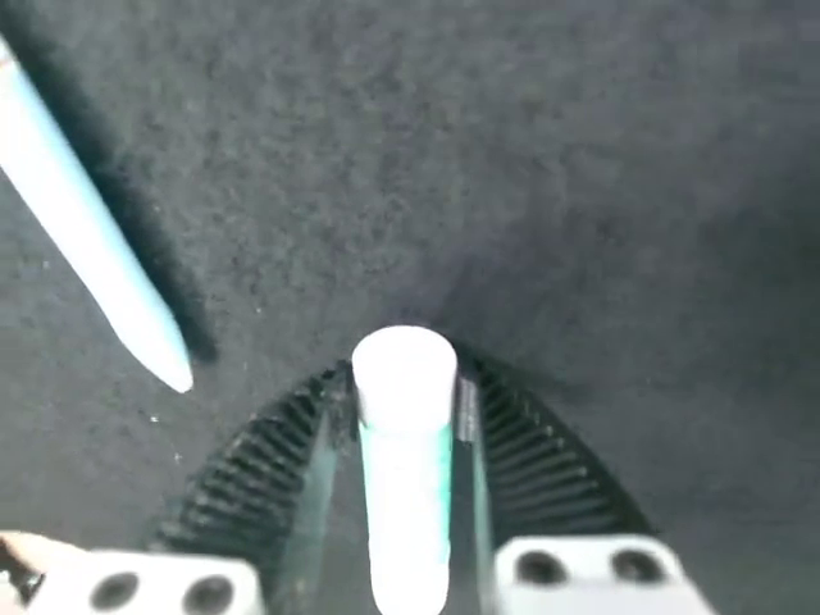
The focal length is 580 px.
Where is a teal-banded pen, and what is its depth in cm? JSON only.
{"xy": [405, 493], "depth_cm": 13.5}
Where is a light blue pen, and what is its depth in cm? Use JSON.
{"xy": [77, 219], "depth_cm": 12.2}
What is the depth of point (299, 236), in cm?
12.0
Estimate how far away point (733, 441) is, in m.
0.127
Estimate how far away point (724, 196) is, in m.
0.098
